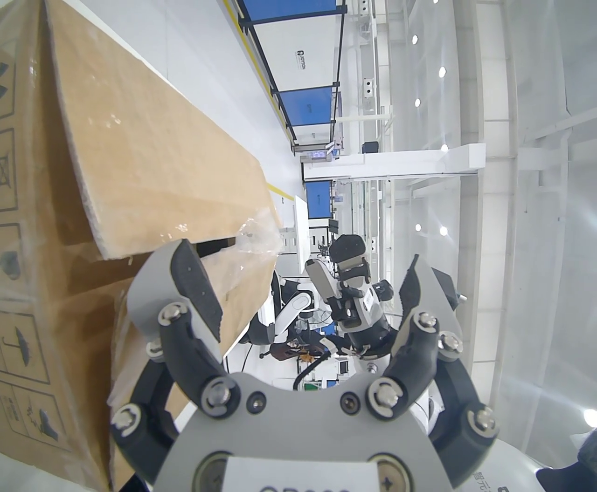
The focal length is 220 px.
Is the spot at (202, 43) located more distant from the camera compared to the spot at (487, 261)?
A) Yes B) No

B

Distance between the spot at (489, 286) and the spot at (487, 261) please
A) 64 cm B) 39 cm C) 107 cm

A

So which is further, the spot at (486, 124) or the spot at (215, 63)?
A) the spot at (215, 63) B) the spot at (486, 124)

B

